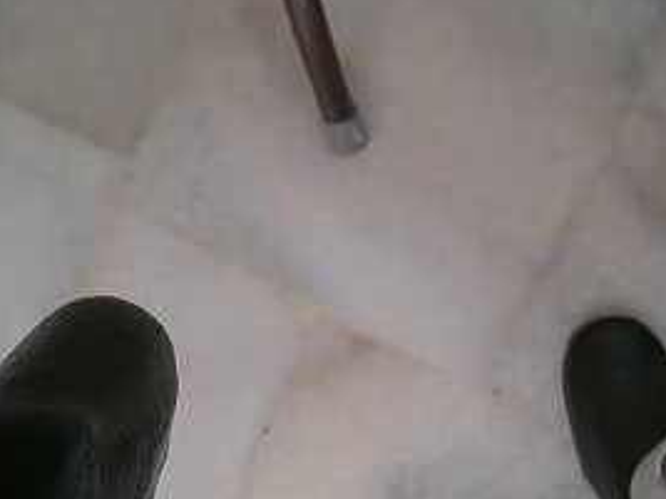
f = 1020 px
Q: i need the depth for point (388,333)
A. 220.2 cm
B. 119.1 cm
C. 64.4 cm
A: C.
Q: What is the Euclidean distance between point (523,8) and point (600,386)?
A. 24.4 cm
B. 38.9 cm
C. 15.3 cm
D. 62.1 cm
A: A.
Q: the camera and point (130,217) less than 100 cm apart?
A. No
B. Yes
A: B.
